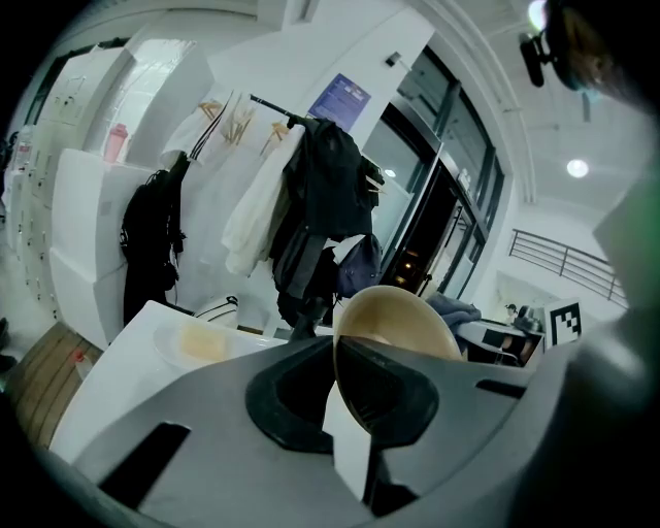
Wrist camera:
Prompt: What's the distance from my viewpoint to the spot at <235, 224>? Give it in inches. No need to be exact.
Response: 19 inches.

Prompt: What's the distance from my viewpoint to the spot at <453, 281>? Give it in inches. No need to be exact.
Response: 96 inches.

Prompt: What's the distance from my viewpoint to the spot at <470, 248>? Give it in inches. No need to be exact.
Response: 95 inches.

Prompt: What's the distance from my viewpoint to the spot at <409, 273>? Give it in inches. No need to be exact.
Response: 78 inches.

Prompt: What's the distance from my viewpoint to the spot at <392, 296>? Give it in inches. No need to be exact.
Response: 5 inches.

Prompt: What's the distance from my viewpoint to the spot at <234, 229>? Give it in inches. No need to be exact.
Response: 19 inches.

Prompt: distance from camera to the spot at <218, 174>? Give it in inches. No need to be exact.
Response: 28 inches.

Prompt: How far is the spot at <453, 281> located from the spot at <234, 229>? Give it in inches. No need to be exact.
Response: 128 inches.

